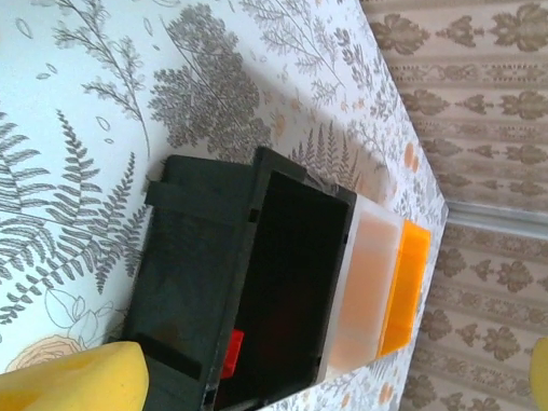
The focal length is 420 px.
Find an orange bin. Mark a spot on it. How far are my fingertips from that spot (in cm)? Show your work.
Where the fingertips would meet: at (338, 358), depth ≈ 9.4 cm
Orange bin: at (414, 247), depth ≈ 51.4 cm
Forward = object depth - fingertip depth = 51.4 - 9.4 = 42.0 cm
Right of the fingertips ≈ 10.1 cm
Down from the fingertips ≈ 1.8 cm
Total distance = √(forward² + right² + down²) = √(42.0² + 10.1² + 1.8²) = 43.2 cm
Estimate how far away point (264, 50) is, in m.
0.31
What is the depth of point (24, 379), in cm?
7.3
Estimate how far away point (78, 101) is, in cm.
20.1
